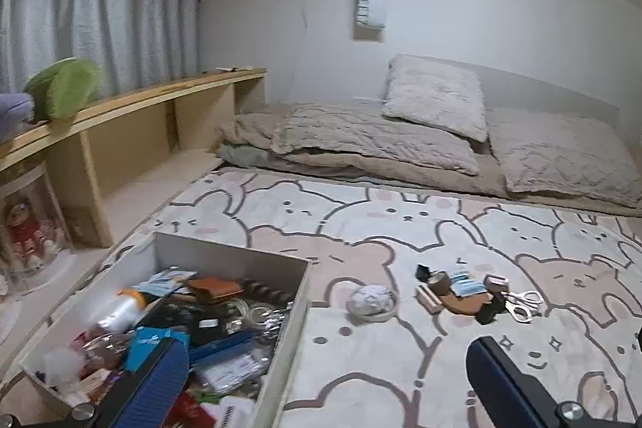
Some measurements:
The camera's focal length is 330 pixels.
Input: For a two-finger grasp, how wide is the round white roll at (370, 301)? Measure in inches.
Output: 2.3
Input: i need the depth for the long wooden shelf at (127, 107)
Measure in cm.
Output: 56.1
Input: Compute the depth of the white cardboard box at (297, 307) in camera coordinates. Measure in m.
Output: 0.379
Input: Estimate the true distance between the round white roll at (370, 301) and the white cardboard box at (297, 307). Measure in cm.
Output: 16.4
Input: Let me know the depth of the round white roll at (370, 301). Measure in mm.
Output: 507
